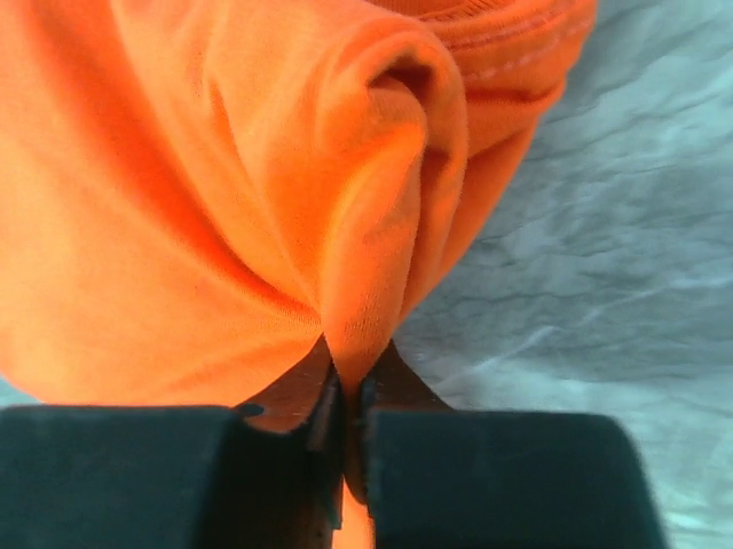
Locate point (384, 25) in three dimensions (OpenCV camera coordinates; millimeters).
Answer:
(2, -49, 88)

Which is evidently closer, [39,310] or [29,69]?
[29,69]

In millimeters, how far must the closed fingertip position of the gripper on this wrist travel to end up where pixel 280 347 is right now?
30

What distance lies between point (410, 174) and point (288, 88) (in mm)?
34

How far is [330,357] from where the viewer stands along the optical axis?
10.6 cm

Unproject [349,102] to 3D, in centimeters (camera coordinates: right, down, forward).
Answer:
(-0.5, -3.4, 9.1)

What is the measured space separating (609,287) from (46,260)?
21.3cm

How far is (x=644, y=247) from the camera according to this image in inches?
4.57

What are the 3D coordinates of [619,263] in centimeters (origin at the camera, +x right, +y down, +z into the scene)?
(6.5, -0.2, 12.0)

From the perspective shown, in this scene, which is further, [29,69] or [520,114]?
[29,69]

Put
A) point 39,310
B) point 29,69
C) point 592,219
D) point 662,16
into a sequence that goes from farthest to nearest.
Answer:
point 39,310
point 29,69
point 592,219
point 662,16

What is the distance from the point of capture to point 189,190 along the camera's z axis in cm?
14.9

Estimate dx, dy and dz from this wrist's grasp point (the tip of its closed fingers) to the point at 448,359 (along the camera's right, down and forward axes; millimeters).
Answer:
(30, 12, 6)

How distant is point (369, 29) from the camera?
89mm

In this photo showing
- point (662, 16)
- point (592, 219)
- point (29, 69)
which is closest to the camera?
point (662, 16)

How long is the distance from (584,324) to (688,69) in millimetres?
69

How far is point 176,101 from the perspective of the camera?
0.435 feet

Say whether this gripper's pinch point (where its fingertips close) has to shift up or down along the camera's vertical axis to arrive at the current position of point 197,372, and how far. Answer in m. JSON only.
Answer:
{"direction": "down", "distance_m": 0.021}

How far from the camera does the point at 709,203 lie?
0.349 ft

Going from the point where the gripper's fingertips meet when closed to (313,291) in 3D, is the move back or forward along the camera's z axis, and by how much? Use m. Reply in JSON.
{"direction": "back", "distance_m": 0.030}

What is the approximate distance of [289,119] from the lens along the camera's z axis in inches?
3.96

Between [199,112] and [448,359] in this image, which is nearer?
[199,112]

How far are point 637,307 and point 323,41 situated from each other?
10.6cm

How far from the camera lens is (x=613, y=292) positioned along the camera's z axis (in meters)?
0.124

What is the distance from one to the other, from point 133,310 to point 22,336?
3.12 inches

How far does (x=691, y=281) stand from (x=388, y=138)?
0.087m

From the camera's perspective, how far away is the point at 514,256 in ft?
0.429
